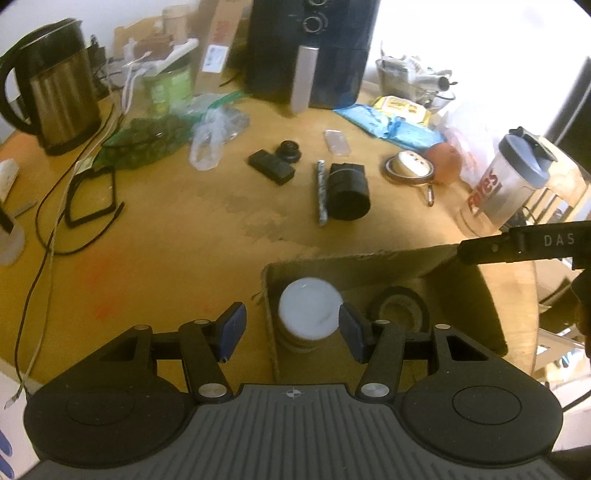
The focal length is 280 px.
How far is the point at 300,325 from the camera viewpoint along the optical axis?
0.688 feet

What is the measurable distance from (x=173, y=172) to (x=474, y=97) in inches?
22.18

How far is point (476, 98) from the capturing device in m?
0.391

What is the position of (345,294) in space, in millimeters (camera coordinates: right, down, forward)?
(56, 52, 292)

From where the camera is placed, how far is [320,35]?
1.234 ft

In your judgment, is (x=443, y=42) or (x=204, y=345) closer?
(x=204, y=345)

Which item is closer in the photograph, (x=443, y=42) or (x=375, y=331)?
(x=375, y=331)

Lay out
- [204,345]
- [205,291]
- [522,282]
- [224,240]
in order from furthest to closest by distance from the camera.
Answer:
1. [522,282]
2. [224,240]
3. [205,291]
4. [204,345]

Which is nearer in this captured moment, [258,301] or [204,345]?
[204,345]

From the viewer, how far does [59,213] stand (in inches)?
11.70

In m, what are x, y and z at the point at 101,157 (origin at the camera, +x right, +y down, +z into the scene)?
(-0.304, -0.142, 0.339)

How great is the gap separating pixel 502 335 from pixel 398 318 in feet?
0.400

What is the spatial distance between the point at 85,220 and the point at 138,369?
1.135 feet

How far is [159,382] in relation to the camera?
5.9 cm

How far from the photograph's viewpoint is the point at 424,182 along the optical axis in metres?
0.387

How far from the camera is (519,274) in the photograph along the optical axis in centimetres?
35.8

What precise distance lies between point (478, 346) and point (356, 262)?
17.5 cm

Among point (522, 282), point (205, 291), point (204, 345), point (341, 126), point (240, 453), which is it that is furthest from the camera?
point (341, 126)

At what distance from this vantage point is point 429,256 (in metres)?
0.272

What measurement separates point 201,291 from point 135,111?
44.6 cm

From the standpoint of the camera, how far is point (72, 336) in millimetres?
221

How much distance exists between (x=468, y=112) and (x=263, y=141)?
39.2 centimetres

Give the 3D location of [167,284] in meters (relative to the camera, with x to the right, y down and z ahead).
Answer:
(-0.138, 0.041, 0.278)
